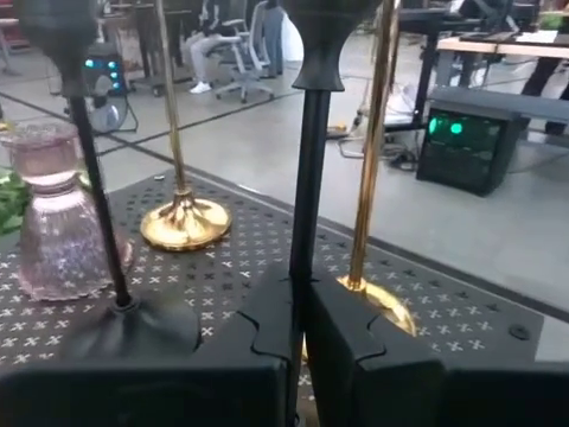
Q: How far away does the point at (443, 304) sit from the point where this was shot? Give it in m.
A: Roughly 0.21 m.
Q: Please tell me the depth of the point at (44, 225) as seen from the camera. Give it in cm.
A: The point at (44, 225) sits about 21 cm away.
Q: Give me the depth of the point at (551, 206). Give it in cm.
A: Close to 236 cm.
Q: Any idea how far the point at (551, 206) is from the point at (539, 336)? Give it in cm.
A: Approximately 259 cm.
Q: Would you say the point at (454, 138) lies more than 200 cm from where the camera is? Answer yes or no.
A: yes
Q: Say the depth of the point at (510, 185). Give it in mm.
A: The depth is 2602 mm.
